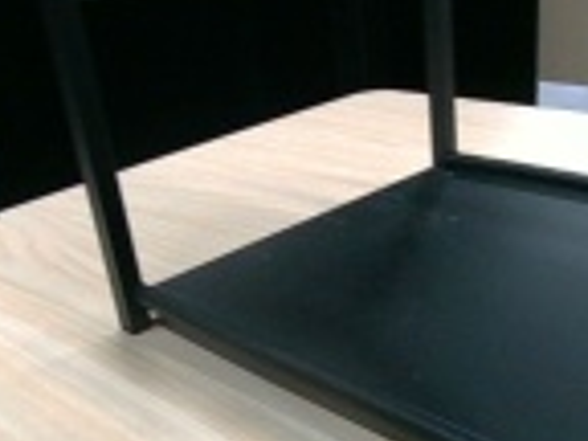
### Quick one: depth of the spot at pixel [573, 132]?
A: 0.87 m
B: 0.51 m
B: 0.51 m

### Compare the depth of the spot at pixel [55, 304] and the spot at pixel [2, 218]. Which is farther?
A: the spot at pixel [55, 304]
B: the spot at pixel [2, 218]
B: the spot at pixel [2, 218]

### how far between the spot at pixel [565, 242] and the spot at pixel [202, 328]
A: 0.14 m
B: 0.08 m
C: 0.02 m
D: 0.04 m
A: 0.14 m

